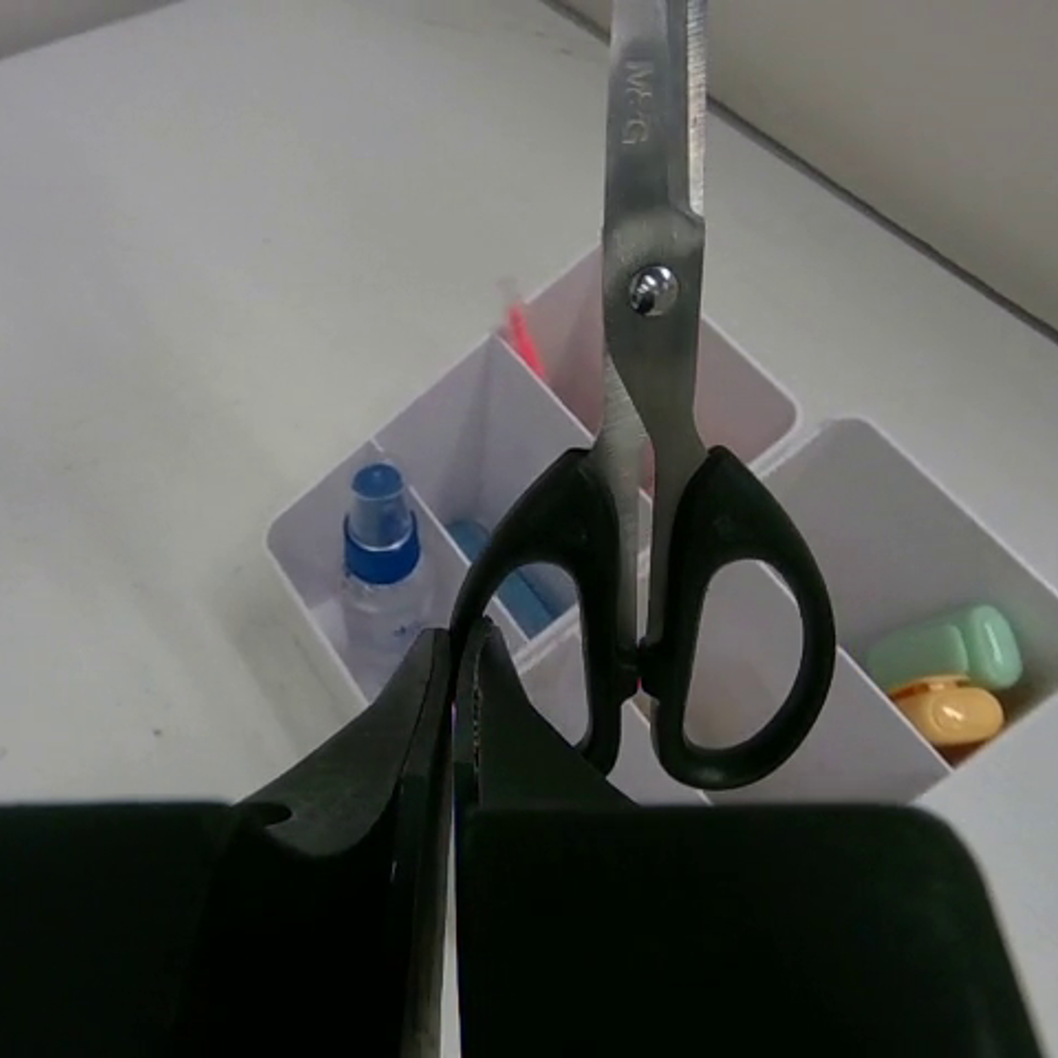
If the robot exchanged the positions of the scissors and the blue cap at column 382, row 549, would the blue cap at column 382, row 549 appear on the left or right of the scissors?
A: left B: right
B
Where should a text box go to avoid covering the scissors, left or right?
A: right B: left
B
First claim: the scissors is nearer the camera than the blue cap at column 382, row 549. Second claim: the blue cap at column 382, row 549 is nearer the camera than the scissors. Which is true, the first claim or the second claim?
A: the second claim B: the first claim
B
